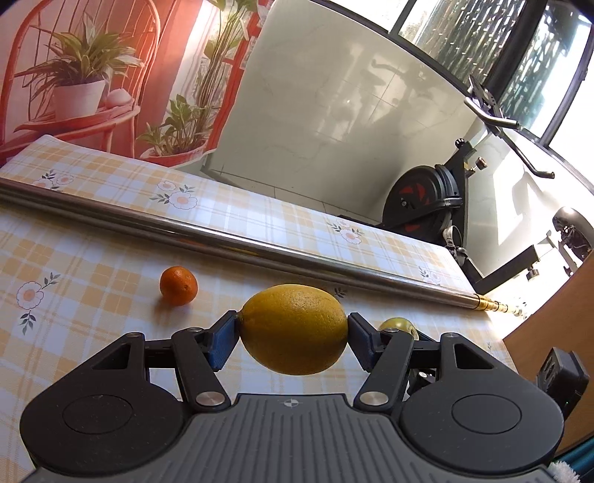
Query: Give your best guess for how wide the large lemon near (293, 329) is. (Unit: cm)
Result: 5.2 cm
